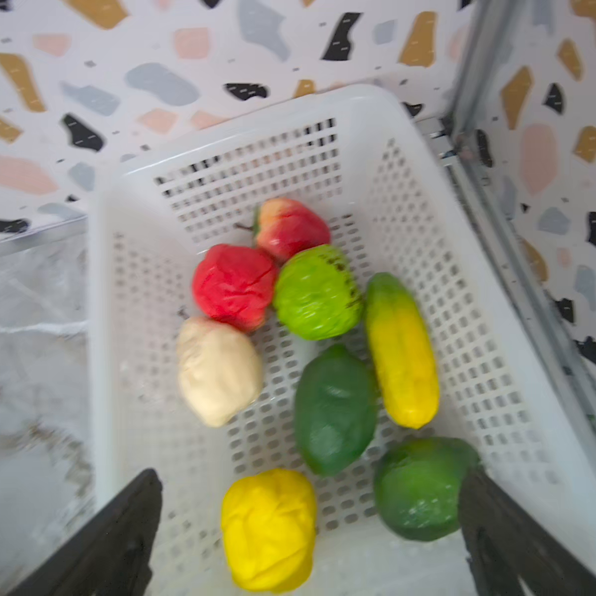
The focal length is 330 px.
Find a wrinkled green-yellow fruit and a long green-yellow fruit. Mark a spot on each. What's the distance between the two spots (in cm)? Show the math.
Wrinkled green-yellow fruit: at (316, 301), depth ≈ 25.7 cm
Long green-yellow fruit: at (406, 367), depth ≈ 24.5 cm
Offset across the image ≈ 8.0 cm
Depth offset = 25.7 − 24.5 = 1.2 cm
Distance = √(offset across the image² + depth offset²) = √(8.0² + 1.2²) = 8.1 cm
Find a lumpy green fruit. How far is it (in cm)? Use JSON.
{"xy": [422, 470], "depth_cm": 21.6}
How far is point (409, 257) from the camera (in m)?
0.283
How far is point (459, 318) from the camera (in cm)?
23.7
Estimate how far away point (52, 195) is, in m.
0.388
